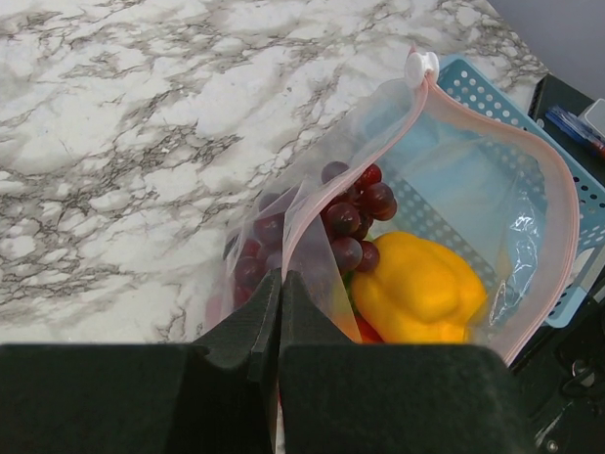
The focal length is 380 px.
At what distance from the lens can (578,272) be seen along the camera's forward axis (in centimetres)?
43.3

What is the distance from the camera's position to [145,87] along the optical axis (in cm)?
46.5

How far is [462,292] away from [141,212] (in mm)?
328

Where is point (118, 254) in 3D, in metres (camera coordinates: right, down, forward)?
(-0.186, 0.028, 0.386)

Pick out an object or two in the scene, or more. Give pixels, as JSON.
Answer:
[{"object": "zip-top bag", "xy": [311, 249]}]

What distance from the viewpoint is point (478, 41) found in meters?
0.648

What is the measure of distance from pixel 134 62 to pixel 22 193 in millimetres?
207

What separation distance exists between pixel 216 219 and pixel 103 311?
144mm

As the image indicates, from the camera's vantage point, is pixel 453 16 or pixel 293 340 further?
pixel 453 16

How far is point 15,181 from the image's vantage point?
0.389 meters

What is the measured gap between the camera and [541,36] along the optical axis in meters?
0.672

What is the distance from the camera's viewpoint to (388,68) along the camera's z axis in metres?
0.573

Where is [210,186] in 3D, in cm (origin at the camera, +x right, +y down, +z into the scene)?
(-10.4, -4.6, 43.7)

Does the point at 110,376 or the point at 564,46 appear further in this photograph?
the point at 564,46

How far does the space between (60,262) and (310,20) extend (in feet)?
1.544

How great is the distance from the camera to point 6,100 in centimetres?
41.9

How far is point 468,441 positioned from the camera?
28 millimetres

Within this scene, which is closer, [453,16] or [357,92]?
[357,92]
